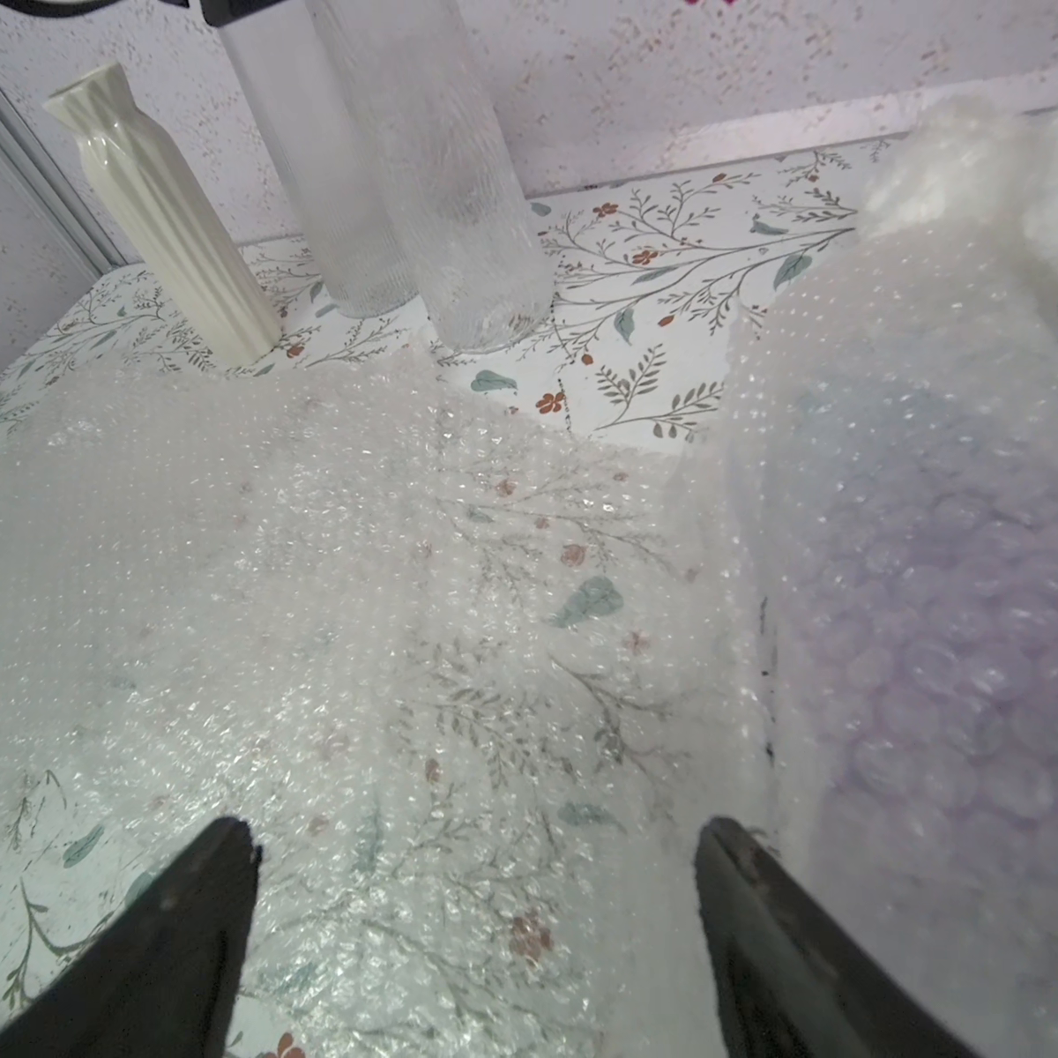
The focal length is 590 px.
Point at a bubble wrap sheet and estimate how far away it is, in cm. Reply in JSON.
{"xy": [319, 604], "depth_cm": 30.1}
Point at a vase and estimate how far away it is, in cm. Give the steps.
Pixel: (143, 182)
Edge pixels: (131, 240), (205, 196)
Apparent span = √((205 - 131)² + (240 - 196)²) = 86 px
Actual span ≈ 5.6 cm
Depth = focal length × actual span / apparent span = 590 × 5.6 / 86 = 38.4 cm
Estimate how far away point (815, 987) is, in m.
0.064
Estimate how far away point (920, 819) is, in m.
0.102
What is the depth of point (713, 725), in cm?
21.1
